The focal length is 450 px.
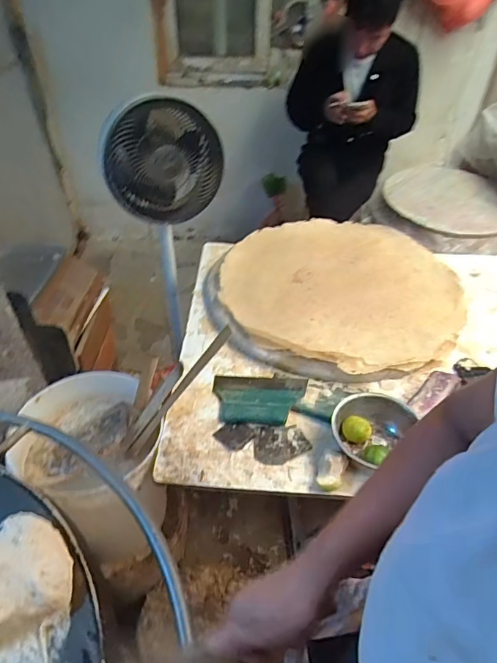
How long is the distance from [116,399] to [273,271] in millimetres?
512

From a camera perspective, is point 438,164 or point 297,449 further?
point 438,164

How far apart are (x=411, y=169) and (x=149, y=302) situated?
56.24 inches

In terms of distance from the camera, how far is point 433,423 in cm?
43.8

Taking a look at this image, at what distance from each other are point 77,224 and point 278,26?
1.390 meters

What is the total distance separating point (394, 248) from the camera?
1295 millimetres

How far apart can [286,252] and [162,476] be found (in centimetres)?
71.8

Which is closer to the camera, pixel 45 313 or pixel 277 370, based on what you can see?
pixel 277 370

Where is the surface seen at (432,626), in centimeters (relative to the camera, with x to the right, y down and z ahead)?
(10.0, 16.0, 24.4)

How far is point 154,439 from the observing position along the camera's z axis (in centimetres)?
88.7

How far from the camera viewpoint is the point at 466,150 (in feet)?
7.075

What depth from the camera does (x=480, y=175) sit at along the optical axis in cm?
230.1

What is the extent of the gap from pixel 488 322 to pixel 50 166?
6.713 ft

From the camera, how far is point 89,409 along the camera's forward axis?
1.017 meters

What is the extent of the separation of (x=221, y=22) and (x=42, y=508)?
8.047ft

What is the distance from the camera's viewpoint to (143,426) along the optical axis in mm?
875

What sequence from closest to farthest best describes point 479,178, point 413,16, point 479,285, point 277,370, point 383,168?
point 277,370
point 479,285
point 413,16
point 383,168
point 479,178

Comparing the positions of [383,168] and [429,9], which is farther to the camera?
[383,168]

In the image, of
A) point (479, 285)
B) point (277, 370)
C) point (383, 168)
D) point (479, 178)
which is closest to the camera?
point (277, 370)

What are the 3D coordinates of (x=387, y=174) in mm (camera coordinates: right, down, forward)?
(651, -736, 2113)

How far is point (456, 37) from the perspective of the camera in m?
1.803

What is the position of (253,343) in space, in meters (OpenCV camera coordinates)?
(0.011, 0.027, 1.008)

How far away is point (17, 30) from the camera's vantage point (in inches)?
70.15
